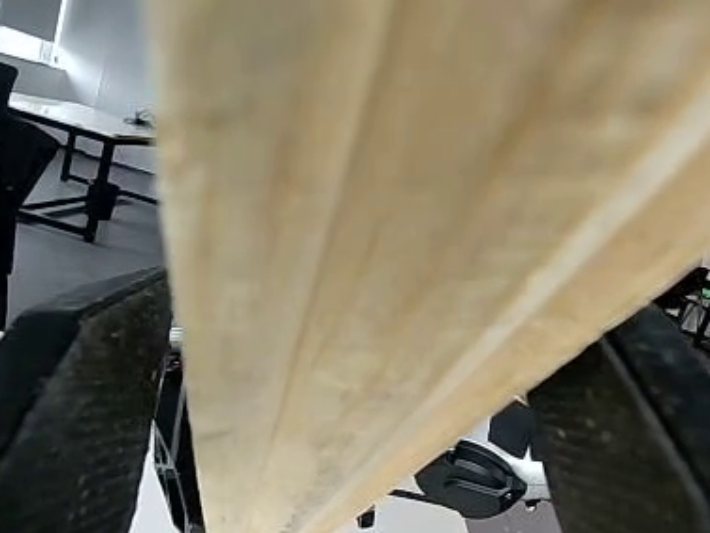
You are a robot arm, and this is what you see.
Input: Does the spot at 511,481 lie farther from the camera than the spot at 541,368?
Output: Yes.
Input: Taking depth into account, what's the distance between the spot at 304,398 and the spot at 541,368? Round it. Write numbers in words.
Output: Three centimetres.
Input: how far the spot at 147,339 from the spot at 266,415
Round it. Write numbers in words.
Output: Two centimetres.
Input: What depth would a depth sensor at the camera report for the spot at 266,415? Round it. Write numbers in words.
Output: Eight centimetres.
